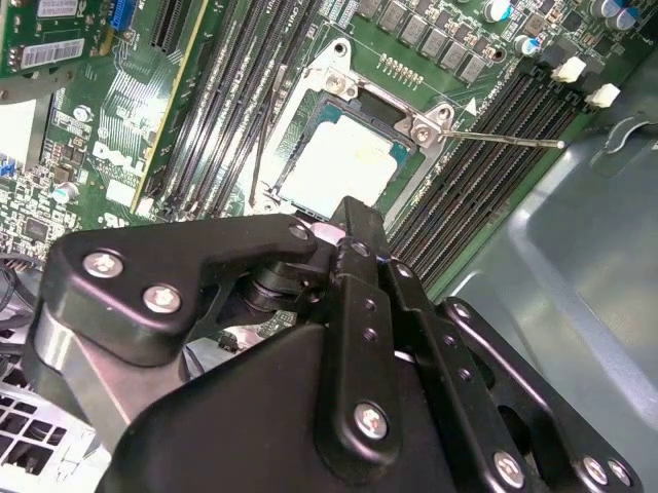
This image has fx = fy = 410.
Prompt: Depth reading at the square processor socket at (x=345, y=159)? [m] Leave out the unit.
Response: 0.20

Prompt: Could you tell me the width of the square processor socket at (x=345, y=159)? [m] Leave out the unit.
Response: 0.04

